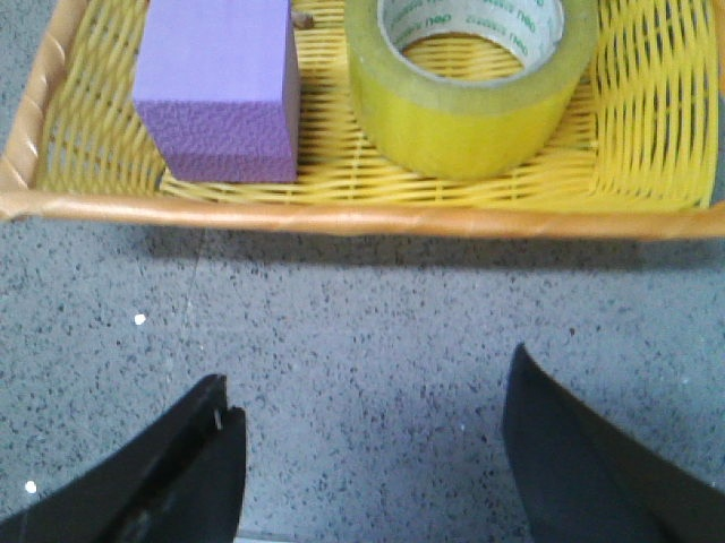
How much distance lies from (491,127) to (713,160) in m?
0.085

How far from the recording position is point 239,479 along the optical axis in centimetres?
11.1

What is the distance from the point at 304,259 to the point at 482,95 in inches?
4.30

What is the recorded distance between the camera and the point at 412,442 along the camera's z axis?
231mm

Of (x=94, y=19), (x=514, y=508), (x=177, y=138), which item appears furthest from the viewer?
(x=94, y=19)

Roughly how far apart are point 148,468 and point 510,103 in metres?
0.200

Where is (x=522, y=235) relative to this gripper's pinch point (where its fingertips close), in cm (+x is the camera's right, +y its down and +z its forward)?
(5.6, -4.0, 8.6)

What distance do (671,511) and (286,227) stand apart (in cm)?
15.8

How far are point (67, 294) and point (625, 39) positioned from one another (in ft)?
0.985

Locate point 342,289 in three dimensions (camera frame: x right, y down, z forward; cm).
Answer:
(-0.8, 1.4, 26.1)

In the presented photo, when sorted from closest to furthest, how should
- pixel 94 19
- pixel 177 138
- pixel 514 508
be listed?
1. pixel 514 508
2. pixel 177 138
3. pixel 94 19

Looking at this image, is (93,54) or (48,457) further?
(93,54)

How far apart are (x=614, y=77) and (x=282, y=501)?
25.0 cm

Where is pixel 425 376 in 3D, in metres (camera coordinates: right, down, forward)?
(0.029, 0.051, 0.242)

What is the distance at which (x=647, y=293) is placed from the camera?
0.824ft

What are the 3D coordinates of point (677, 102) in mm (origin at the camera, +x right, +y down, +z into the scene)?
(135, -66, 239)

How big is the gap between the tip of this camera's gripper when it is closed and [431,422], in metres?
0.126

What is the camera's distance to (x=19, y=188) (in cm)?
20.9

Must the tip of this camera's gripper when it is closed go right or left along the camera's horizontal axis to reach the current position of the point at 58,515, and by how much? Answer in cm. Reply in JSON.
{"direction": "left", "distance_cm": 3.9}

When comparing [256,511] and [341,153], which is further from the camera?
[341,153]

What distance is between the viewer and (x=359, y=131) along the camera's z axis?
28.7 centimetres

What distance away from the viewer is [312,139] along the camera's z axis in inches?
11.28

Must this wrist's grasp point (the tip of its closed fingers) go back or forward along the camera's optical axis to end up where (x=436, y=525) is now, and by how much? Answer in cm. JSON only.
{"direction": "forward", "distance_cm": 10.2}

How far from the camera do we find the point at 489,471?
0.225m

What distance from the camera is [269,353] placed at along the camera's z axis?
0.250 meters

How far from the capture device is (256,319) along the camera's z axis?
25.7 cm
